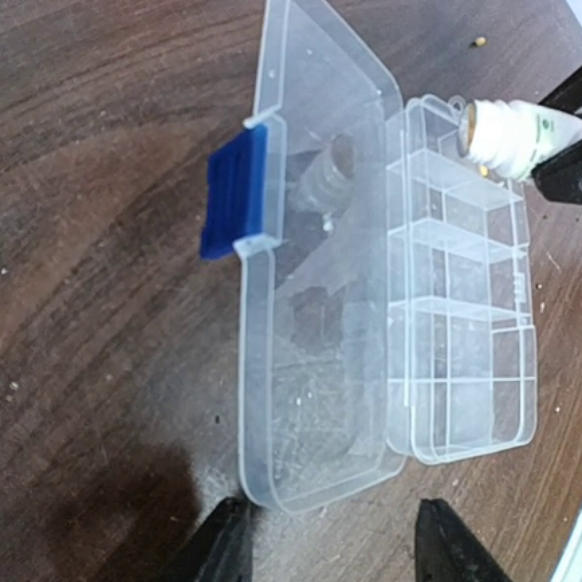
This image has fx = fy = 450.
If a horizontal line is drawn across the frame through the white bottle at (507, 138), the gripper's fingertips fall below it.
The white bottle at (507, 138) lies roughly 127 millimetres from the fingertips.
